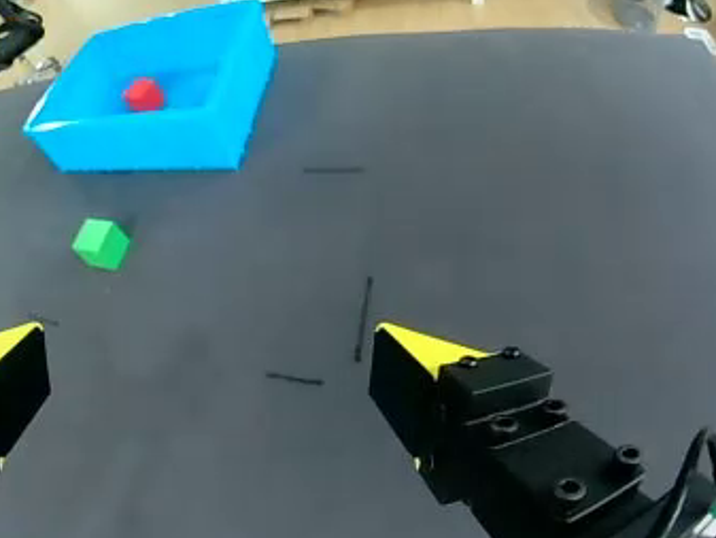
Prompt: The surface at 466,309 vs the box located at 158,137, which is nearer the lens?
Response: The surface at 466,309.

Prompt: Not the pixel distance, the real one: how far is the box located at 158,137 from the surface at 115,73?
Response: About 8.2 in.

Prompt: How much more distant from the viewpoint is the surface at 453,22 than the surface at 105,132?
Response: About 47.2 in.

Prompt: How far off is the surface at 43,303 from whoever took this picture?
Response: About 12.7 in.

Prompt: What's the distance to the surface at 62,473 from the camera position?
Response: About 9.7 in.

Prompt: Is the surface at 134,309 nearer the camera than the surface at 115,73, or is it the reverse?
Response: The surface at 134,309.

Prompt: Distance between the surface at 466,309 and the surface at 134,309 please
Response: About 9.3 in.

